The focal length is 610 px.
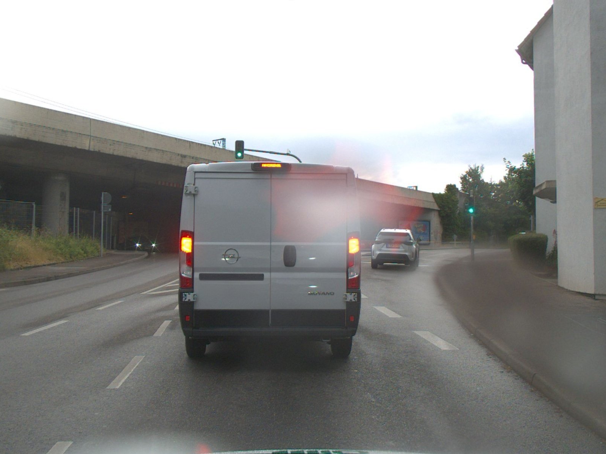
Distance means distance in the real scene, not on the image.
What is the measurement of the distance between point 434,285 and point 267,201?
11.3 m

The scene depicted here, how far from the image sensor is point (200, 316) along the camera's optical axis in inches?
257

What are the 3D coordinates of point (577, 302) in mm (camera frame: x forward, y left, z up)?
(11773, -5213, -1360)

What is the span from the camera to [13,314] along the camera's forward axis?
11141 mm

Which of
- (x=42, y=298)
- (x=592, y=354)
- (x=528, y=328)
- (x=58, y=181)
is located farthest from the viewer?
(x=58, y=181)

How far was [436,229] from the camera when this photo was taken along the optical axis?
7322cm

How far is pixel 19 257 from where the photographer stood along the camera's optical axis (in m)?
22.0

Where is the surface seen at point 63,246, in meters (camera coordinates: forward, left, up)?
(26.23, 10.36, -0.83)

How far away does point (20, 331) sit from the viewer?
30.3ft

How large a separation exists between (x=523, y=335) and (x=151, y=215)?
67.9 meters

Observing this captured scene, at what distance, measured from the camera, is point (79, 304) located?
492 inches

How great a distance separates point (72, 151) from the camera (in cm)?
3503

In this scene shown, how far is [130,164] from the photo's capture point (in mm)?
39026

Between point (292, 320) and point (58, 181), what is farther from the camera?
point (58, 181)

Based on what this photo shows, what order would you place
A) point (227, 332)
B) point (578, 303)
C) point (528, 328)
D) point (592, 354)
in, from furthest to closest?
point (578, 303), point (528, 328), point (592, 354), point (227, 332)

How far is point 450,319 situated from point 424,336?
5.92 ft

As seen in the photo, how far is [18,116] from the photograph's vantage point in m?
30.9

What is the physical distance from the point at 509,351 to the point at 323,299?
252 cm

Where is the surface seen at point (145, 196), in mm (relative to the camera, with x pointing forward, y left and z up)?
(51280, 13284, 2452)

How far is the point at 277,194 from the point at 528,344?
12.5ft

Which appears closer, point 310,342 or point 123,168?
point 310,342

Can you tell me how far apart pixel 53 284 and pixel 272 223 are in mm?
13000

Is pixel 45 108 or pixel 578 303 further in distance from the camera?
pixel 45 108
